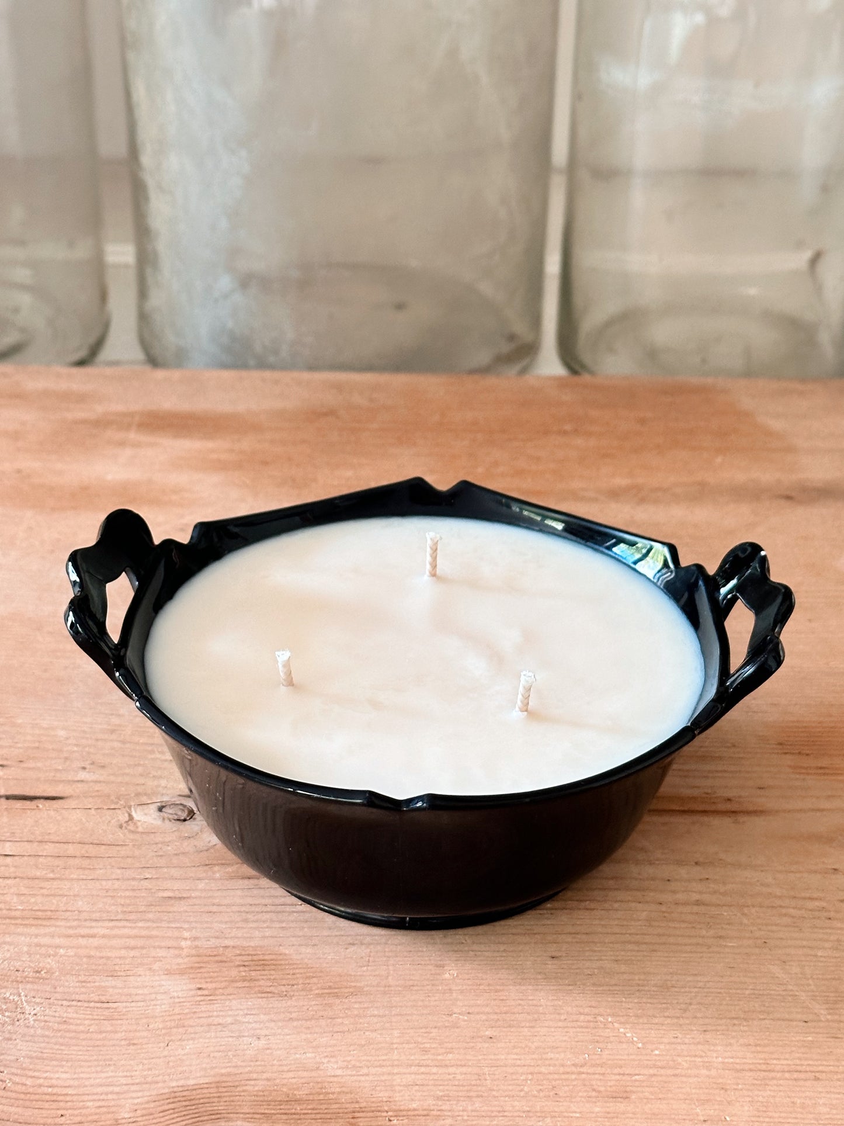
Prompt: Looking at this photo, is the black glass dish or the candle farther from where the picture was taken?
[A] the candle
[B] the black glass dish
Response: A

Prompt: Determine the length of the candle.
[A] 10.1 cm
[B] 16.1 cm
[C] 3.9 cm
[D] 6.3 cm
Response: B

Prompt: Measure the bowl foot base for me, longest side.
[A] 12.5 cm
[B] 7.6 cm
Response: B

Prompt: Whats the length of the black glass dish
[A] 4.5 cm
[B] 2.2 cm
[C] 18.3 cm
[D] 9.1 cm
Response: C

